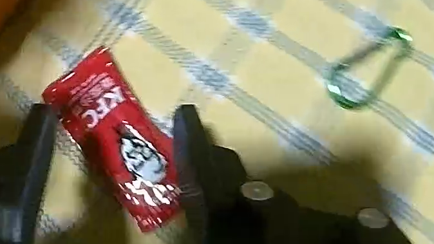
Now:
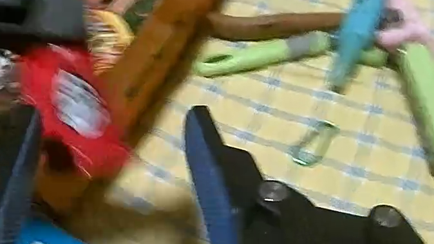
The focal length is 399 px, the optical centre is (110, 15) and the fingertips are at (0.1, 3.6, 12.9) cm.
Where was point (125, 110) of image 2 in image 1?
out of view
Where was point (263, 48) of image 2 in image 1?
out of view
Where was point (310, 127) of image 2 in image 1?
[366, 31]
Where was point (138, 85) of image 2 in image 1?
out of view
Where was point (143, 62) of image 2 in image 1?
out of view
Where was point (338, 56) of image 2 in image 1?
out of view
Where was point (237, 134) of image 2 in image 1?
[236, 15]
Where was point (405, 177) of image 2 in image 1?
out of view
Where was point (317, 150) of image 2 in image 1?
[373, 81]
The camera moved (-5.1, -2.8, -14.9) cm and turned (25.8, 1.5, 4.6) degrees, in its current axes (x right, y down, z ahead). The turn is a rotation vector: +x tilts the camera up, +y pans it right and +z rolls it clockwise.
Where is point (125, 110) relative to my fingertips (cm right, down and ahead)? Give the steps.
Same point in image 1: out of view, so can't triangulate
Depth ~ 30.3 cm
Right of the camera ~ 1.1 cm
Down from the camera ~ 7.4 cm
From the fingertips = (right, down, depth) - fingertips = (1.1, 7.4, 30.3) - (0.1, 3.6, 12.9) = (1.0, 3.8, 17.4) cm
Would the fingertips close on that exact spot? no
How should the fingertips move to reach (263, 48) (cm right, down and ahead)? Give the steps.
Same point in image 1: out of view, so can't triangulate
Depth ~ 34.0 cm
Right of the camera ~ 13.8 cm
Down from the camera ~ 3.0 cm
From the fingertips = (right, down, depth) - fingertips = (13.8, 3.0, 34.0) - (0.1, 3.6, 12.9) = (13.7, -0.6, 21.1) cm
Would the fingertips close on that exact spot? no
